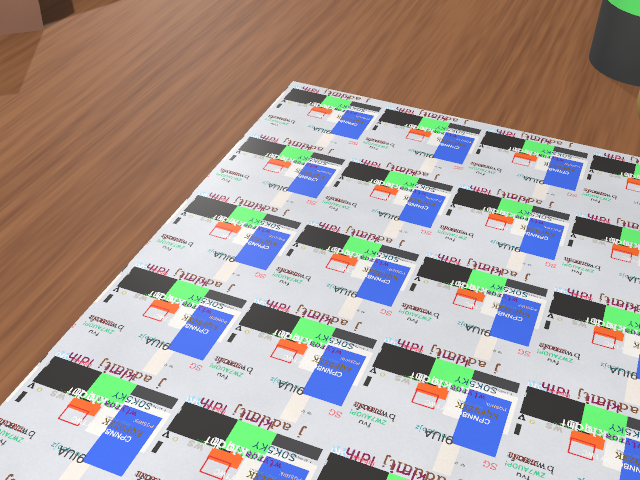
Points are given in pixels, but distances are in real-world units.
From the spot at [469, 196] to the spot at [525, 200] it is 2.6 cm.
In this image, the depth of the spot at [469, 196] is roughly 39.5 cm.
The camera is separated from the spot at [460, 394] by 30.2 cm.
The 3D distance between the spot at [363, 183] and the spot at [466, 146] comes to 6.3 cm.
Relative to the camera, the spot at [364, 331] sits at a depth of 32.6 cm.
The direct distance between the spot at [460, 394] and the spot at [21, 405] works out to 15.4 cm.
